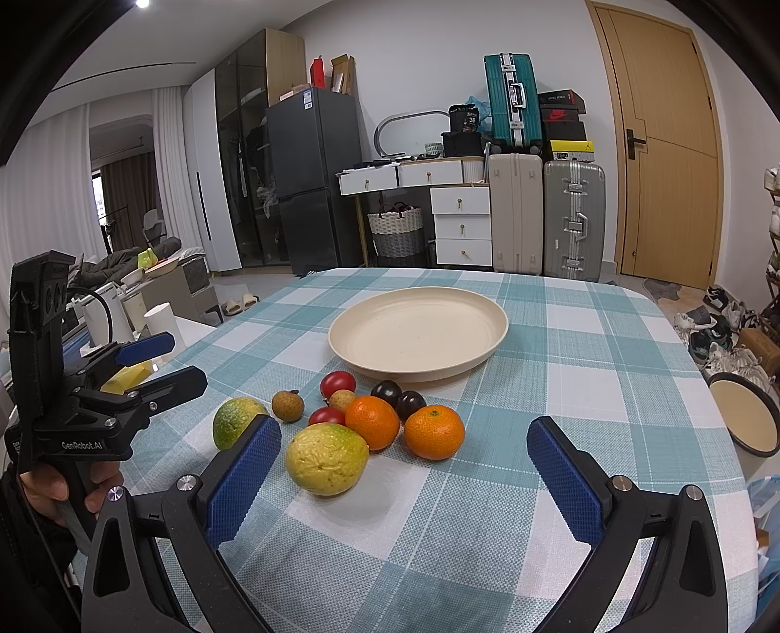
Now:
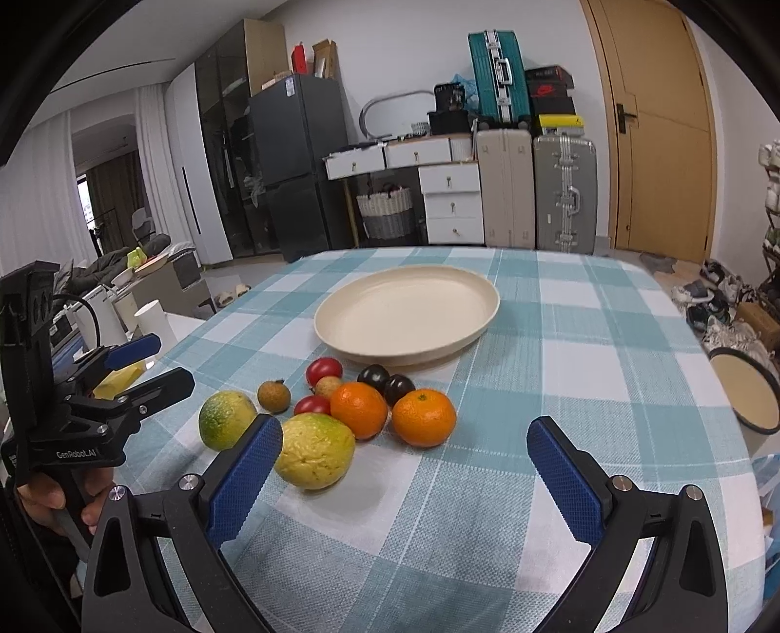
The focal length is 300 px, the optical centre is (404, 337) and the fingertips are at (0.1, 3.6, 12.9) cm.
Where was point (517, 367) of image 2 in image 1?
[523, 389]
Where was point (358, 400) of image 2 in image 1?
[373, 412]
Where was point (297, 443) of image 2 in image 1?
[315, 451]
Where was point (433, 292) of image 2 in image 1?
[444, 313]
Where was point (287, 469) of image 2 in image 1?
[303, 475]
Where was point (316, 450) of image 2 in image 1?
[333, 458]
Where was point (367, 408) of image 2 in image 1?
[381, 421]
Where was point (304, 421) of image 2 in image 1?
[322, 430]
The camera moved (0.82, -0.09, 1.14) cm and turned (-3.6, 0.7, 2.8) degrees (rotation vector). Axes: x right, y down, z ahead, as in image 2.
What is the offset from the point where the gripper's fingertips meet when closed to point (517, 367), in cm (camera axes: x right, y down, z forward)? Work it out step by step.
Same point in image 1: (523, 389)
Lens distortion: small
With the camera's turn undone = (523, 389) rotated by (3.6, -0.7, -2.8) degrees = (520, 364)
Parallax in x = 520 − 517 = 3 px, too small to triangulate
Depth by eye ≈ 23.2 cm
Right of the camera ≈ 9.3 cm
Down from the camera ≈ 2.5 cm
Offset = (right, down, depth) − fingertips = (9.3, 2.5, 23.2) − (0.1, 3.6, 12.9) = (9.2, -1.1, 10.3) cm
Would closing now pinch that exact spot? no
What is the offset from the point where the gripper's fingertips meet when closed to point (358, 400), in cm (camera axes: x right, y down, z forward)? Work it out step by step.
Same point in image 1: (373, 412)
Lens distortion: too large to triangulate
Depth by eye ≈ 18.4 cm
Right of the camera = (x − centre x) × depth / focal length = (358 − 404) × 18.4 / 300 = -2.8 cm
Down from the camera = (y − centre y) × depth / focal length = (400 − 337) × 18.4 / 300 = 3.9 cm
Offset = (right, down, depth) − fingertips = (-2.8, 3.9, 18.4) − (0.1, 3.6, 12.9) = (-2.9, 0.3, 5.5) cm
Would closing now pinch that exact spot? no
